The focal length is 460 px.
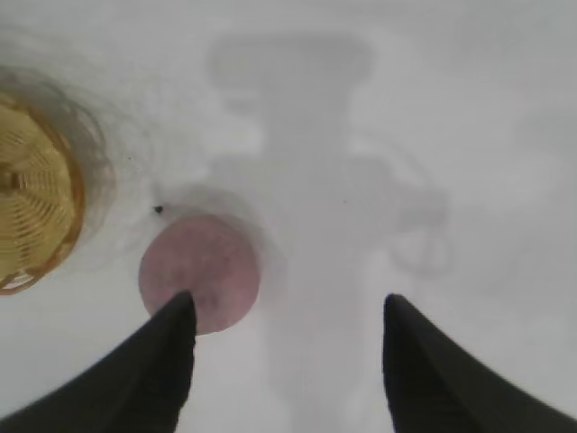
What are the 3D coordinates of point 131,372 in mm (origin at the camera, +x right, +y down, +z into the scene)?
(-28, 29, 83)

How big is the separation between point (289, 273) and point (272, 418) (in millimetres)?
96

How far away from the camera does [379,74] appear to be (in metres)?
0.245

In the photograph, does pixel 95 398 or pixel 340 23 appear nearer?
pixel 95 398

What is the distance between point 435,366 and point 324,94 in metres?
0.185

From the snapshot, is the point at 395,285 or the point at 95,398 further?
the point at 395,285

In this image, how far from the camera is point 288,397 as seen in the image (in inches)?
11.27

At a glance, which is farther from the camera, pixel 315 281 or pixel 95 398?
pixel 315 281

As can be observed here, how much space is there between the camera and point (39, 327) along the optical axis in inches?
11.00

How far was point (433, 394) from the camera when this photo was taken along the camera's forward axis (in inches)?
3.39

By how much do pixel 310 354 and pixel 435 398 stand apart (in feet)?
0.665

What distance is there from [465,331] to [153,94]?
0.223 metres

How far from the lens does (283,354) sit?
28.0 centimetres

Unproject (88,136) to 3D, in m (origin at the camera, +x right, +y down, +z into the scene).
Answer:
(-0.111, -0.038, 0.254)

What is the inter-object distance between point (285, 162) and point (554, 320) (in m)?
0.182

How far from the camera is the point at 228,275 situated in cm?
23.1

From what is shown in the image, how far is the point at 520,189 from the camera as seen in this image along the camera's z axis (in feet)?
0.840

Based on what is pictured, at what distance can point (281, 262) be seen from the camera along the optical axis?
267 millimetres

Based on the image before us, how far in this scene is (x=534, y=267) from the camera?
0.265 metres

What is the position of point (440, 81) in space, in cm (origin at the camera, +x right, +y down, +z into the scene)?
(7.9, -6.6, 24.6)

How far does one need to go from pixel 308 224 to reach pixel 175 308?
159 mm
